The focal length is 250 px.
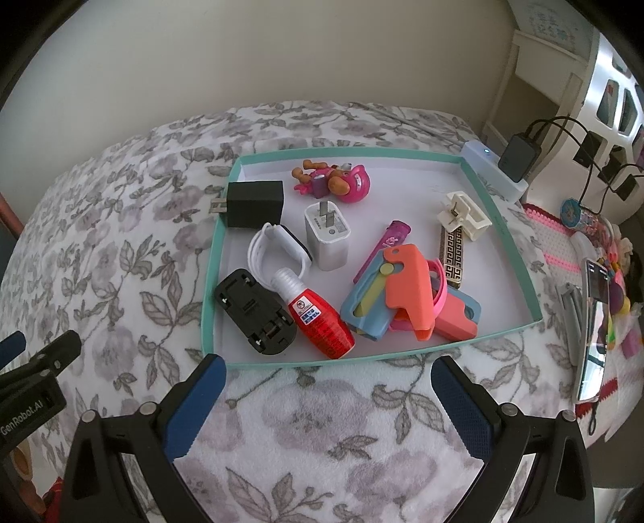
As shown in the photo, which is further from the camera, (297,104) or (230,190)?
(297,104)

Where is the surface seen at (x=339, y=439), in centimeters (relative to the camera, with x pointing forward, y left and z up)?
(15.6, -0.9, -11.4)

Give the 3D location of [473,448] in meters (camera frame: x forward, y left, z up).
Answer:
(0.060, -0.051, -0.057)

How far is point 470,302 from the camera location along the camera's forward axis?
18.2 cm

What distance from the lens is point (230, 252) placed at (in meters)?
0.224

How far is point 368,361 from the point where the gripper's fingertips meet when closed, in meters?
0.066

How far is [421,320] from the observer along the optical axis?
5.47 inches

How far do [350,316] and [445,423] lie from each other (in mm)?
118

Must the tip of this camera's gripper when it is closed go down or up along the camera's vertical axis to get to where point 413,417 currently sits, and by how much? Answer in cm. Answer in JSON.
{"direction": "down", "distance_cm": 6.6}

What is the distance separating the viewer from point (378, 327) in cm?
15.6

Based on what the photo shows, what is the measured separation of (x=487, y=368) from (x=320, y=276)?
0.172 m

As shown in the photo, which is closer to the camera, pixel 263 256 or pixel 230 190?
pixel 230 190

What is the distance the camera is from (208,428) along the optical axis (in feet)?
0.509

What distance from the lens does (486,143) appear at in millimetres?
438

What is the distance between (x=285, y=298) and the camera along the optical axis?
171 mm

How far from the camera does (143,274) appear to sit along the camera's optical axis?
8.54 inches

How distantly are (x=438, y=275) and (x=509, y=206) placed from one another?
0.211m

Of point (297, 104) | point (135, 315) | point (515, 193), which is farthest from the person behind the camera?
point (297, 104)

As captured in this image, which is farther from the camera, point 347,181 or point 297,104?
point 297,104

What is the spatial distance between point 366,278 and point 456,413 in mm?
119

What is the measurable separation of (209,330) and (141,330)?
0.095m

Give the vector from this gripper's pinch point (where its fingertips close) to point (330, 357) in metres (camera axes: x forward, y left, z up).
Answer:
(0.042, -0.001, -0.016)

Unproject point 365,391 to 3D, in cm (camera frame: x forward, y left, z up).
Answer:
(17.2, -2.9, -8.1)

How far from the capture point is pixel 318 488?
137mm

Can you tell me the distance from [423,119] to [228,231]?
405 millimetres

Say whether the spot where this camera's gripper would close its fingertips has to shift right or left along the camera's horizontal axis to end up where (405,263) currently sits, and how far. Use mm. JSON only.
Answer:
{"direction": "right", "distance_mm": 54}

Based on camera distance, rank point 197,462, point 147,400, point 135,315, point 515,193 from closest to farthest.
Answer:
point 197,462 < point 147,400 < point 135,315 < point 515,193
